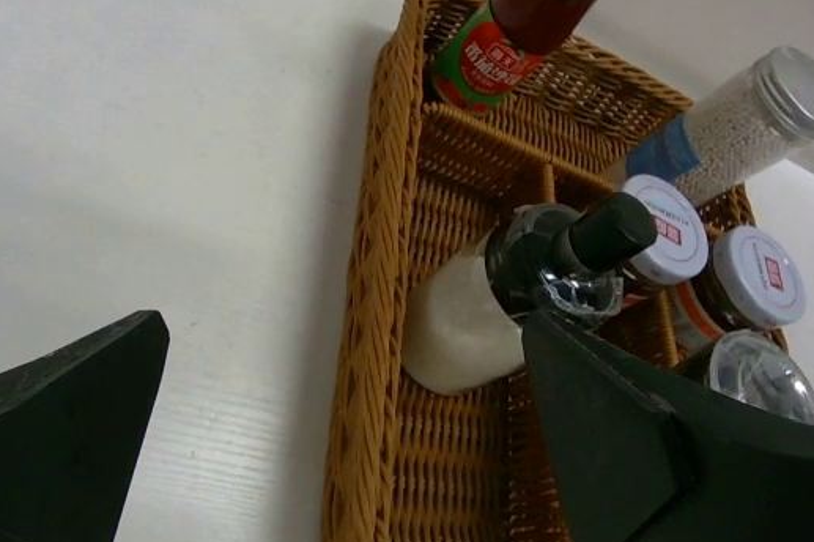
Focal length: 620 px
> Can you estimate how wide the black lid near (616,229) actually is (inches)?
1.2 inches
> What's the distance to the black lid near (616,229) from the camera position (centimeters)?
22.9 centimeters
